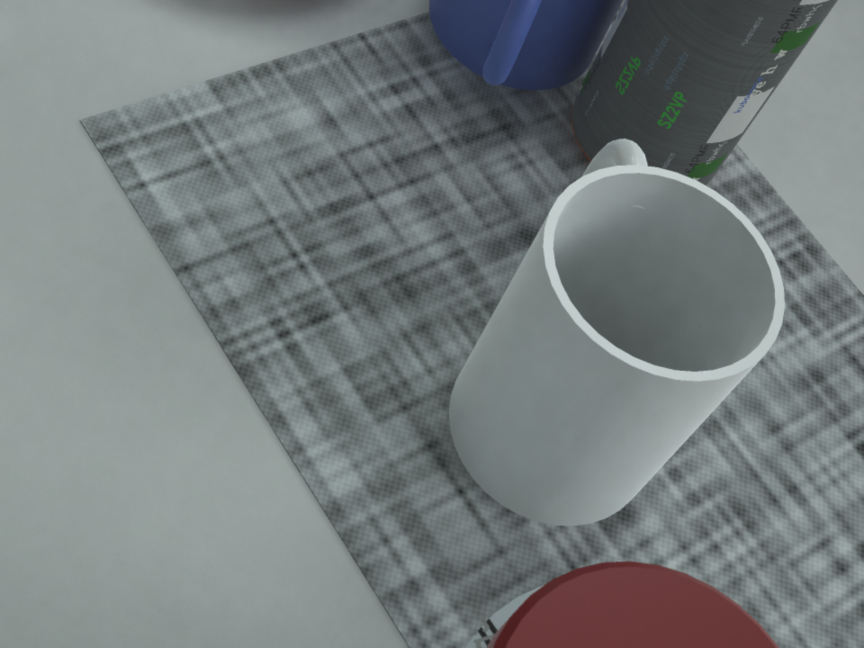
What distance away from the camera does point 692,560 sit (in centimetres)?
45.4

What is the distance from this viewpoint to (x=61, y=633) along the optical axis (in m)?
0.39

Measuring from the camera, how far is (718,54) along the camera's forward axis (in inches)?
18.31

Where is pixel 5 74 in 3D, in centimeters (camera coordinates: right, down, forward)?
(-15.6, -9.2, 48.8)

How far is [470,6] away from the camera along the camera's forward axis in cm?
52.7

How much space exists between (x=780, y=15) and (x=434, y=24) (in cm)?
15.9

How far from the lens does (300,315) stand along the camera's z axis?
46.5 centimetres

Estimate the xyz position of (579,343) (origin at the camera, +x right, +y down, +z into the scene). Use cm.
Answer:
(4.1, 0.5, 36.9)

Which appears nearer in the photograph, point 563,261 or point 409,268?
point 563,261

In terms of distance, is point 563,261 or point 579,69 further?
point 579,69

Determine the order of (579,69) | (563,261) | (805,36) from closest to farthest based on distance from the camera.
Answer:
1. (563,261)
2. (805,36)
3. (579,69)

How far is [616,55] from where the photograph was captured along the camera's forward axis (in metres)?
0.50

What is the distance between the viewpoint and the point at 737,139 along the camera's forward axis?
517 millimetres

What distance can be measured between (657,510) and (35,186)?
0.803 feet

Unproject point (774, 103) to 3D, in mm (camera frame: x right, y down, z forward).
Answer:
(151, -98, 587)

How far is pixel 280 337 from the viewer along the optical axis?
0.46m

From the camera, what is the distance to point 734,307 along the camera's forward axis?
414 millimetres

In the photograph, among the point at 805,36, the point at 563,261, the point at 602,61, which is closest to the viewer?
the point at 563,261

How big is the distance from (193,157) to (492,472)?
163mm

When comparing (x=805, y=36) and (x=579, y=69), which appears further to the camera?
(x=579, y=69)

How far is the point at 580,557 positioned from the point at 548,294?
112 mm

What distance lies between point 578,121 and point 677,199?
0.435 ft

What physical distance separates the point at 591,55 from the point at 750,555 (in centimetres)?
21.8
